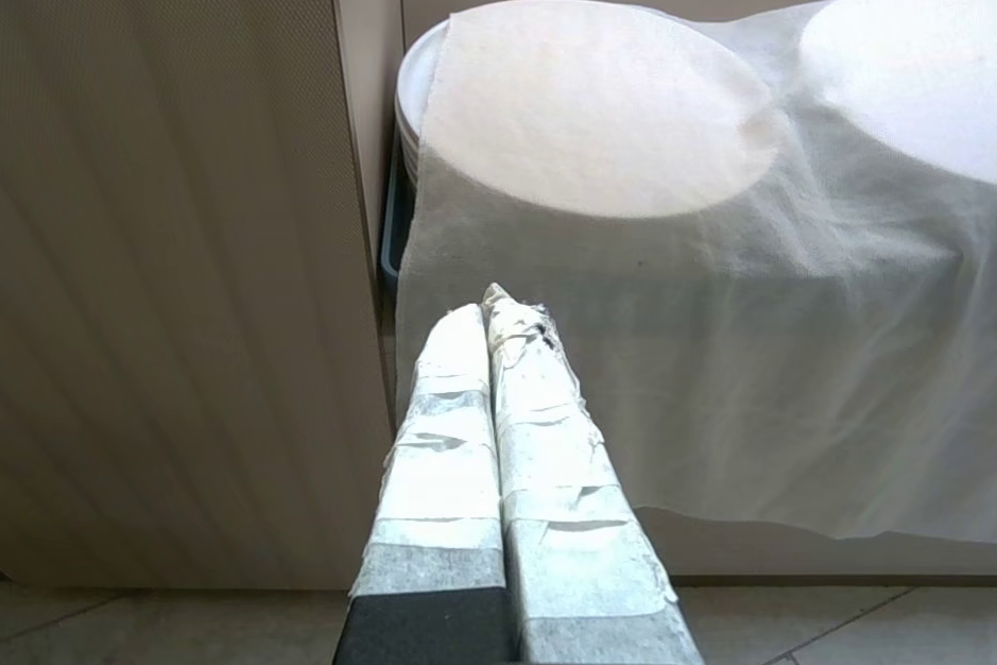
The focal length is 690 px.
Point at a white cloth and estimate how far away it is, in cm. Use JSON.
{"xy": [822, 285], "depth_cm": 36.6}
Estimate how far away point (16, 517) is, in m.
0.58
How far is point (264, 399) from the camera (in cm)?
43.6
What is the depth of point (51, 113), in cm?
28.5
